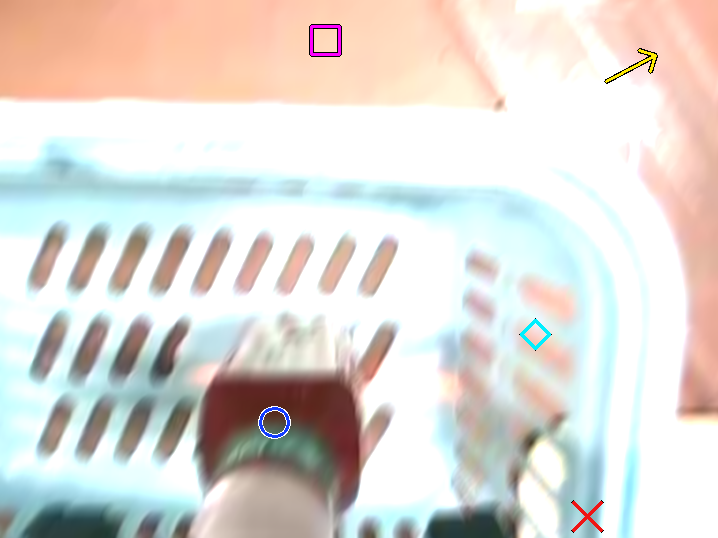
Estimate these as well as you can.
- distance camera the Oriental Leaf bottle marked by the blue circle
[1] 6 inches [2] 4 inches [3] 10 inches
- [3]
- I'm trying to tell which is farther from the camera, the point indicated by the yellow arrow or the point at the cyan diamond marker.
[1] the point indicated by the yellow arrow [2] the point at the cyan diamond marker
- [1]
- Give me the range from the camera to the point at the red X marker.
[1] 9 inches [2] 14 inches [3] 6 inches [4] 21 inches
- [1]
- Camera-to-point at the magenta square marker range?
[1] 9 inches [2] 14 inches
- [2]
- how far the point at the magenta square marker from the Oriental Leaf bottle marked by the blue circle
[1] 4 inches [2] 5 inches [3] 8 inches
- [3]
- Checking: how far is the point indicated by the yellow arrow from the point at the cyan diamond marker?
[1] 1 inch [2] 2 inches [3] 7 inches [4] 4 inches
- [3]
